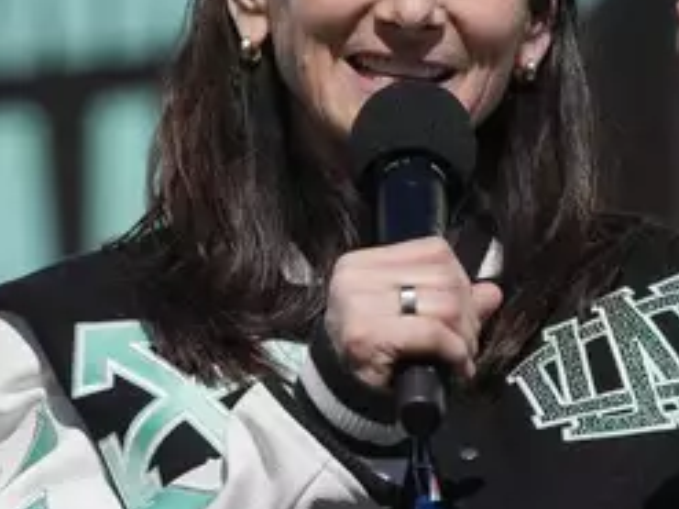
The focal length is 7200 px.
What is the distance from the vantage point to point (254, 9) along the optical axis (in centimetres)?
557

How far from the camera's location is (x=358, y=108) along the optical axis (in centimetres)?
517

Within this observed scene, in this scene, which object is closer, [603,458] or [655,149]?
[603,458]

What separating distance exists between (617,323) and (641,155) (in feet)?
18.5

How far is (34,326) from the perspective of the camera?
5.30m

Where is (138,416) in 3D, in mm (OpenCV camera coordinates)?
(-144, 117, 5176)

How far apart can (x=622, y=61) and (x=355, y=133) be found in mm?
5858

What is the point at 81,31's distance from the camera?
11.9 metres

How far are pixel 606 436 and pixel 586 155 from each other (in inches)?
16.7

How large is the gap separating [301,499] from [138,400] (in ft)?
1.70

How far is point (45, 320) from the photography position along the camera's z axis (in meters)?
5.29

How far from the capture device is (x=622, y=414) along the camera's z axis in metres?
5.11

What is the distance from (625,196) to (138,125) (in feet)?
5.12

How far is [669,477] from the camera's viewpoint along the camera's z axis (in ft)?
16.6

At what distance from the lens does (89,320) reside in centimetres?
529

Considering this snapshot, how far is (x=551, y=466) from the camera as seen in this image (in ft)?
16.6

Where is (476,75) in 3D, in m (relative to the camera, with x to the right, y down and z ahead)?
(0.10, -0.13, 5.22)

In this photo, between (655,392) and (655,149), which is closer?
(655,392)

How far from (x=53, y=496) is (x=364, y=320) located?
0.71m

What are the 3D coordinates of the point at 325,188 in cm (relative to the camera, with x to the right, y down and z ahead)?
(-1, -5, 545)

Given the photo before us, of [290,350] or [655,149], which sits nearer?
[290,350]
